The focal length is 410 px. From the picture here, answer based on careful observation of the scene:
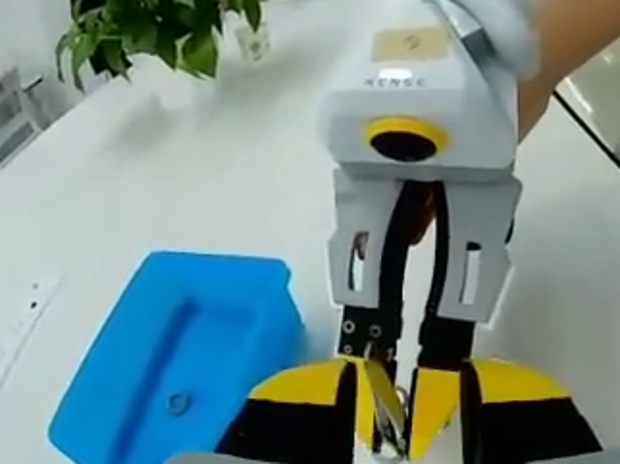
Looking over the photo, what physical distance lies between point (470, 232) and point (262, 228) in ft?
0.79

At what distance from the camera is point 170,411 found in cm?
24.6

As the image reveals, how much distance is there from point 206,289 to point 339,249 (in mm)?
151

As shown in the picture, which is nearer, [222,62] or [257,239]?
[257,239]

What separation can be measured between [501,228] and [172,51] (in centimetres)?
55.4

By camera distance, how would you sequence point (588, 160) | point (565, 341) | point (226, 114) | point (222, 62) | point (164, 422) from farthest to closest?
point (222, 62), point (226, 114), point (588, 160), point (164, 422), point (565, 341)

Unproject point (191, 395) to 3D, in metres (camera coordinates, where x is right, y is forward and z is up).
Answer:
(-0.084, 0.252, -0.110)

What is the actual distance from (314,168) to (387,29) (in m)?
0.31

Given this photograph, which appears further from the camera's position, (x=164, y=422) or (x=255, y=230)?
(x=255, y=230)

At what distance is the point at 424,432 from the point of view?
0.15 metres

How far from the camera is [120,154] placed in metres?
0.61

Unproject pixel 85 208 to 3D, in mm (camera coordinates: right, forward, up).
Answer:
(-313, 500, 20)

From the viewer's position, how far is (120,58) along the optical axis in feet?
1.92

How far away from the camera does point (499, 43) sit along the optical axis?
0.367 feet

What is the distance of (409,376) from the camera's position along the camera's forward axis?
22.7cm

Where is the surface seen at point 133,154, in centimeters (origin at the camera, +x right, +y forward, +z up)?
(-28.3, 59.3, 11.0)

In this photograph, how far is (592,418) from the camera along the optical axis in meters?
0.17

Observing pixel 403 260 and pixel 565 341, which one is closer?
pixel 403 260

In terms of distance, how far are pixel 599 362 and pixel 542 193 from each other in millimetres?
170

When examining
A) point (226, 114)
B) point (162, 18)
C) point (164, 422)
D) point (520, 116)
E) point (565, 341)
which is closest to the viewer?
point (520, 116)

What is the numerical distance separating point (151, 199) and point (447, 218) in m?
0.40

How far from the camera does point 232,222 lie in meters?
0.39

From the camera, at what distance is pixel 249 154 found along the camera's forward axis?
1.602ft
